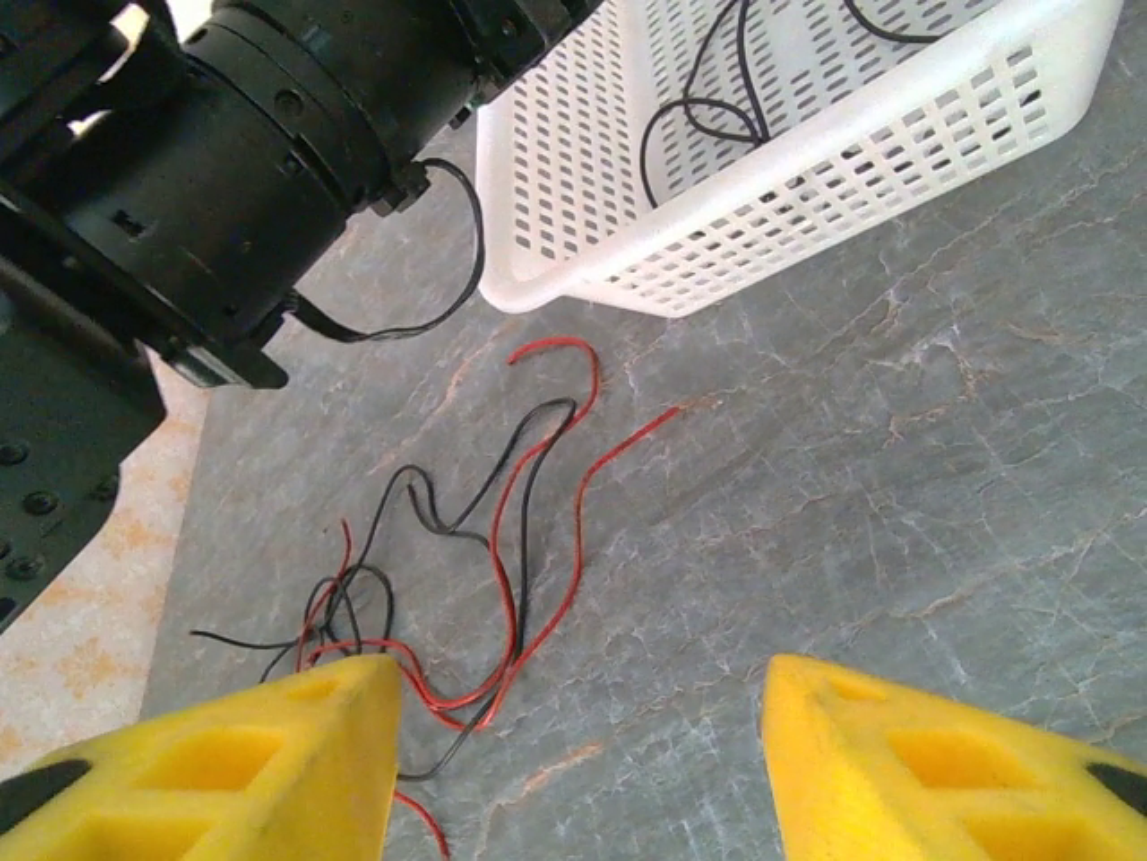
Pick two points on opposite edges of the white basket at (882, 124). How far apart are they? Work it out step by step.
Actual size ≈ 23.0 cm
Edges: (479, 158), (1015, 158)
Size in pixels = 1015 − 479 = 536 px
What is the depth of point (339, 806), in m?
0.07
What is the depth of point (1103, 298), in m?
0.24
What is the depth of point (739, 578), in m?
0.30
